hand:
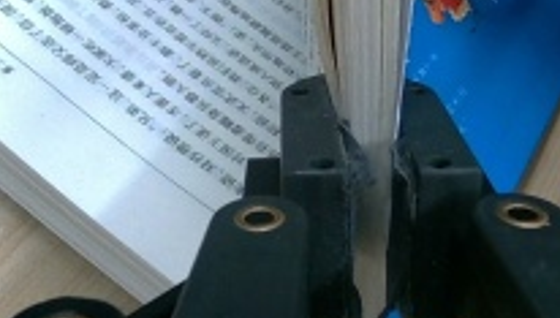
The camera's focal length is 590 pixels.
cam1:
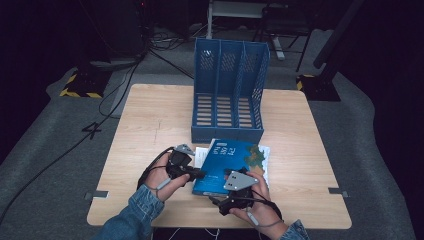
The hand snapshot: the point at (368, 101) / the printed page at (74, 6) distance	120 millimeters
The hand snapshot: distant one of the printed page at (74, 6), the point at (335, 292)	the printed page at (74, 6)
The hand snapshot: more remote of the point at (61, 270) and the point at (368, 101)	the point at (61, 270)
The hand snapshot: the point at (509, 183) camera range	211 millimeters
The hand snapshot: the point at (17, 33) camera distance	171 millimeters
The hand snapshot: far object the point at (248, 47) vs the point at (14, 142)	the point at (248, 47)
